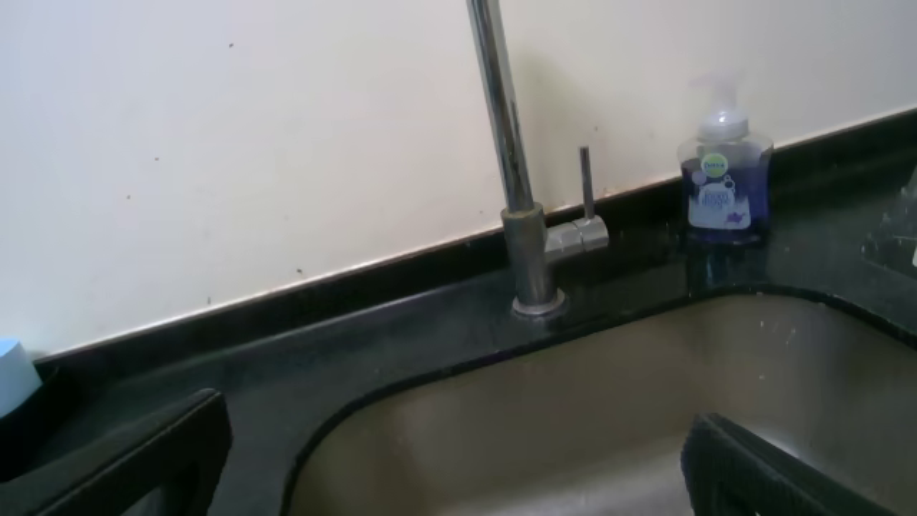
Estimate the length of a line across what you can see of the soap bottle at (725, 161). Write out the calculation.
Physical size ≈ 17.1 cm
Edge pixels: (725, 75), (725, 242)
Size in pixels = 242 - 75 = 167 px
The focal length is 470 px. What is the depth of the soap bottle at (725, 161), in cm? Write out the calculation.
Distance = focal length · physical size / size in pixels = 470 · 17.1 / 167 = 48.1 cm
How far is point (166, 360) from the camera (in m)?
0.503
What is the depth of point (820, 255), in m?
0.430
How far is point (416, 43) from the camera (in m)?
0.454
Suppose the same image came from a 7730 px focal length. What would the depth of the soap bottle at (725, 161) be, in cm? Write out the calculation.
Distance = focal length · physical size / size in pixels = 7730 · 17.1 / 167 = 791.5 cm
